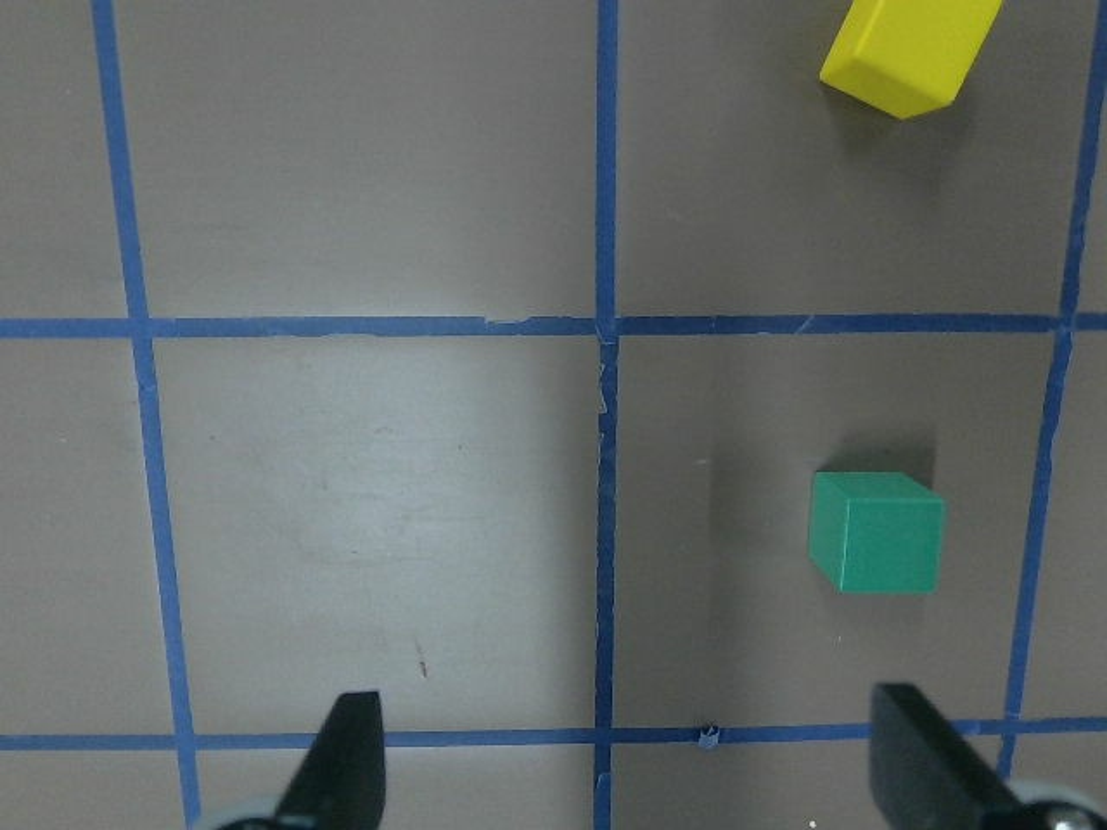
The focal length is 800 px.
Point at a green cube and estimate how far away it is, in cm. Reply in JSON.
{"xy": [874, 536], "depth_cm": 39.1}
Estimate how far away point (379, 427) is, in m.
0.426
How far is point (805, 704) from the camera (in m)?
0.466
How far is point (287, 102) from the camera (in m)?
0.390
